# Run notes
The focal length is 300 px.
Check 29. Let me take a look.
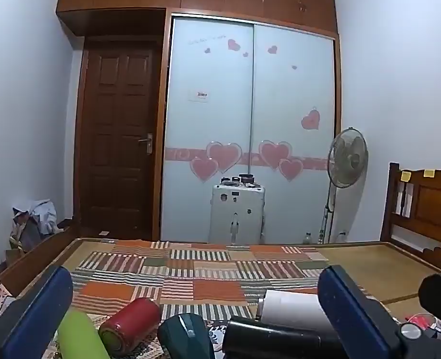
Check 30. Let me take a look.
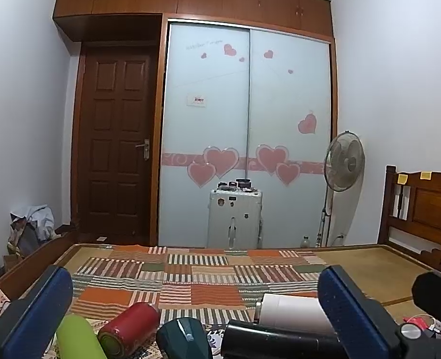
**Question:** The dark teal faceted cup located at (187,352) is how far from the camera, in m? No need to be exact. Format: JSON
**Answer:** {"result_m": 0.3}

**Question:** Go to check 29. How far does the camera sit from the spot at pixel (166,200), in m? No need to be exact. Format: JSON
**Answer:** {"result_m": 2.3}

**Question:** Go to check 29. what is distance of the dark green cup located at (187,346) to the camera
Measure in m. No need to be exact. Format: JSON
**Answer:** {"result_m": 0.3}

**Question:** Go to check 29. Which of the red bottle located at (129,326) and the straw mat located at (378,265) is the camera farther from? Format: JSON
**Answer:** {"result": "straw mat"}

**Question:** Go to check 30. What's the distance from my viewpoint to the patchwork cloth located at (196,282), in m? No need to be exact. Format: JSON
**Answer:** {"result_m": 1.1}

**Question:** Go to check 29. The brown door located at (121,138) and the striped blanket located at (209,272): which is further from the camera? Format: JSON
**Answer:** {"result": "brown door"}

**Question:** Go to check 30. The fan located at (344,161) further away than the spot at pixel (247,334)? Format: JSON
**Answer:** {"result": true}

